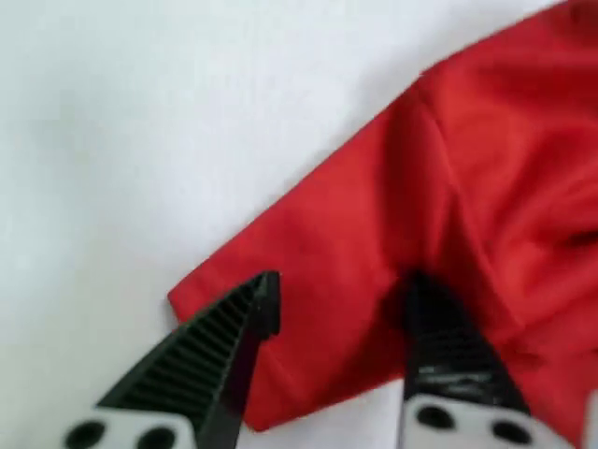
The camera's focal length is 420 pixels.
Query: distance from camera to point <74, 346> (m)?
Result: I'd estimate 0.138 m.
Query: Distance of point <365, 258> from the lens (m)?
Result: It's roughly 0.136 m from the lens.
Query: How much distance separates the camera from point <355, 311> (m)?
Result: That's 0.133 m.
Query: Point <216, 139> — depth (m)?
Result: The camera is 0.149 m from point <216, 139>.
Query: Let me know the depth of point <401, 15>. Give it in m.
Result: About 0.154 m from the camera.
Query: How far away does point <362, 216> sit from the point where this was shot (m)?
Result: That's 0.139 m.
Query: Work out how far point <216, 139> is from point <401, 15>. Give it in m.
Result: Approximately 0.081 m.
